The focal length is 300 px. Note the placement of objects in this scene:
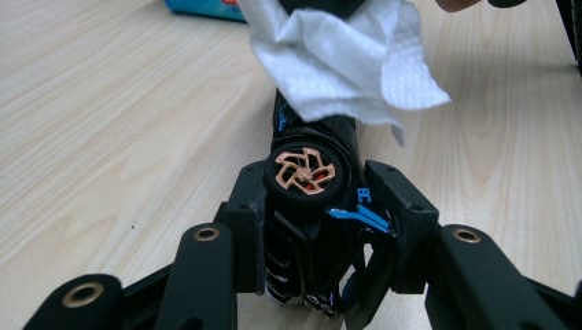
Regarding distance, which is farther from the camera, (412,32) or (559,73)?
(559,73)

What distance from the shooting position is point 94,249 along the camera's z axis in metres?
0.136

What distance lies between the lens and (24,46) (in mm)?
251

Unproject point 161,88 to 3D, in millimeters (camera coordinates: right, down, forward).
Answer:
(-93, -55, 213)

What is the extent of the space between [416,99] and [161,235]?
12.5cm

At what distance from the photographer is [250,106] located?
20.0 cm

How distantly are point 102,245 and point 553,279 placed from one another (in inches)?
7.92

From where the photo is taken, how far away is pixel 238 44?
0.252 meters

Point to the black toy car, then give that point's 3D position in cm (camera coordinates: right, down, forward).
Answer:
[312,206], at (0.6, 1.1, 7.9)

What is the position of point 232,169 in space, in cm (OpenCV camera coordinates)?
(-3.2, 0.3, 16.6)

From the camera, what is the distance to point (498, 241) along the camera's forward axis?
0.455 feet

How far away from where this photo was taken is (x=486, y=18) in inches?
11.18

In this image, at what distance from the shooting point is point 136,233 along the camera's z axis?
0.141 m

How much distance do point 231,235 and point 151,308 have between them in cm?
2.1

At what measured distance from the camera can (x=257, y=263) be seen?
7.5cm

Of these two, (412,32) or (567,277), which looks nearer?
(412,32)

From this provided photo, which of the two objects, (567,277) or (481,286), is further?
(567,277)

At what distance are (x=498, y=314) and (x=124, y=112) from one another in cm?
21.7
